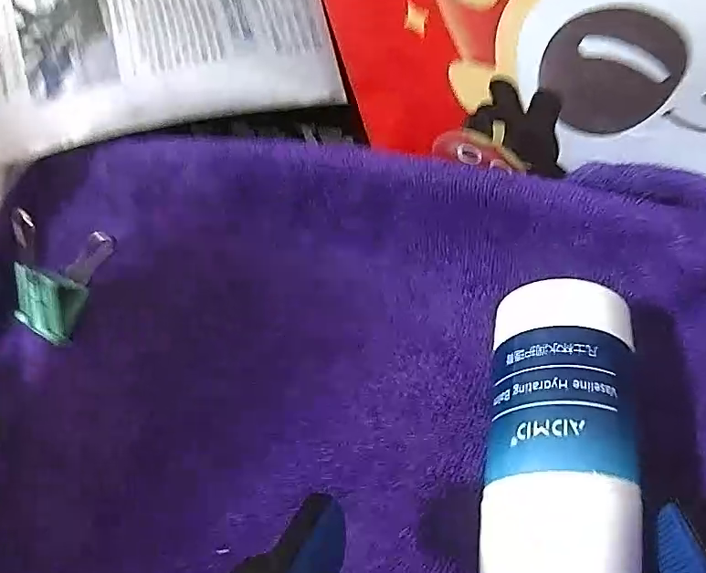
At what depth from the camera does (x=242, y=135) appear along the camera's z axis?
0.21 m

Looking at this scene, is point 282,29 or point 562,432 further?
point 282,29

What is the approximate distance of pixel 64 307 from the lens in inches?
8.47

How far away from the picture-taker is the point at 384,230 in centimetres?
17.8

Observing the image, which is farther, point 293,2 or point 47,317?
point 47,317

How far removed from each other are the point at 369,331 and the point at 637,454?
0.09 m

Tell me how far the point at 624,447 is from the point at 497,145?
0.10 m

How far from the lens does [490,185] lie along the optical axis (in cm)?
15.5

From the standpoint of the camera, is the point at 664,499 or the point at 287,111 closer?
the point at 664,499

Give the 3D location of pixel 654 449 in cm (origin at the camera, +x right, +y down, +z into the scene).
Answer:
(7.5, 4.1, 12.2)

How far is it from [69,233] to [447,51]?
0.20 m

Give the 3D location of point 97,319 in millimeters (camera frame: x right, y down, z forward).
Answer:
(-108, 10, 218)

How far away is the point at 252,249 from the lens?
0.20 meters

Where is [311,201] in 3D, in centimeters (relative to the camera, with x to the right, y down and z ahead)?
(-1.4, -2.8, 18.8)

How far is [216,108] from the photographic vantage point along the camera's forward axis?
197 mm

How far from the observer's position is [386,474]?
5.72 inches

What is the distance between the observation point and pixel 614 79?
0.12m

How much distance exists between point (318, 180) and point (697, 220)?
116mm

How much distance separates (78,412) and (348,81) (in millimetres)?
152

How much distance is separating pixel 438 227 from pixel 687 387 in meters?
0.09

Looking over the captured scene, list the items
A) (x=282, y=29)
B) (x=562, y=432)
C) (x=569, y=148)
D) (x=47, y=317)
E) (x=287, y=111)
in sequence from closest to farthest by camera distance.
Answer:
(x=562, y=432)
(x=569, y=148)
(x=282, y=29)
(x=287, y=111)
(x=47, y=317)

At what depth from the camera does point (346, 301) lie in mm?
181

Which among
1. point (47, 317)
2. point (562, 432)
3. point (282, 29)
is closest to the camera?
point (562, 432)
